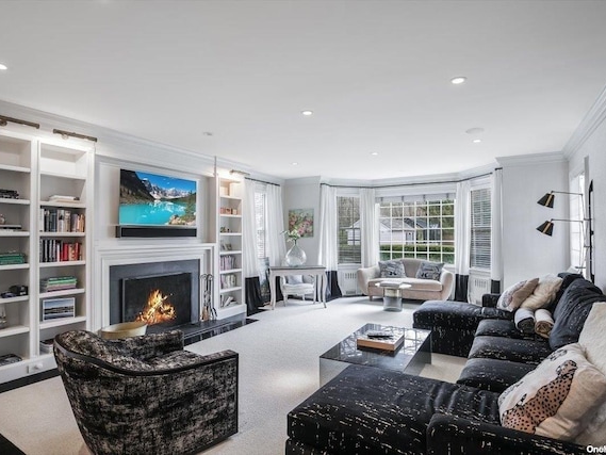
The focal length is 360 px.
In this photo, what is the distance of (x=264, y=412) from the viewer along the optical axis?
108 inches

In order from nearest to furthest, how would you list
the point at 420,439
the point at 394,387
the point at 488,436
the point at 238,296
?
the point at 488,436 < the point at 420,439 < the point at 394,387 < the point at 238,296

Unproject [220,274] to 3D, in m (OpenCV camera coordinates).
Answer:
(-1.31, 0.75, 5.80)

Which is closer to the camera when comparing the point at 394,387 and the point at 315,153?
the point at 394,387

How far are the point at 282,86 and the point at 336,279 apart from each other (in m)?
5.43

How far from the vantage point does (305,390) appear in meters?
3.14

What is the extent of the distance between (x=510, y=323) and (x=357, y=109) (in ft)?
8.43

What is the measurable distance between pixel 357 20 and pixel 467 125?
242cm

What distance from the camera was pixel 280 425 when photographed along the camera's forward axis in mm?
2560

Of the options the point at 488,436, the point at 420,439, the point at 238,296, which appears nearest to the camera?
the point at 488,436

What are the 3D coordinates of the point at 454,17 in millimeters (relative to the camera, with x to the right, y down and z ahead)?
(825, -1144, 1971)

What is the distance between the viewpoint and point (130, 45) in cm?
228

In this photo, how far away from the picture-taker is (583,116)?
362 centimetres

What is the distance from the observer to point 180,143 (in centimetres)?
473

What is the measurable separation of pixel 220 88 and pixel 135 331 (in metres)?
2.35

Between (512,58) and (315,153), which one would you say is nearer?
(512,58)

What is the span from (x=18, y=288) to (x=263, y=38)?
321cm

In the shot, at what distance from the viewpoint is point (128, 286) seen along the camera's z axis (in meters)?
4.39

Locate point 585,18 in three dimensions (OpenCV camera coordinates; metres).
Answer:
(1.55, -1.15, 1.98)

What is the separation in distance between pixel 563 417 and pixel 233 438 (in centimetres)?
189

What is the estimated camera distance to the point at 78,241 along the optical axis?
3.95 metres

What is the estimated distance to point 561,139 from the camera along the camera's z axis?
4501 millimetres
